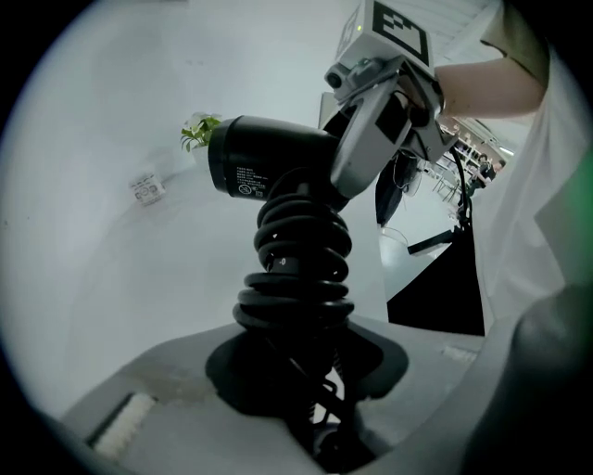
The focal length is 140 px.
What depth does the camera see pixel (372,171) at? Use centimetres.
7.0 centimetres

So how far away from us is pixel (203,231) in this picture? Use centimetres.
21.1 centimetres

Pixel (182,268) vs pixel (192,325): is the first one farther from the camera? Answer yes or no.
yes

how far away is pixel (389,280) from the camera in this shot
Use centimetres.
110.0 centimetres

What depth does the camera see pixel (354,141) at? Use centimetres.
6.2 centimetres

What distance is pixel (184,158) from the camera at? Use centimetres.
35.2 centimetres

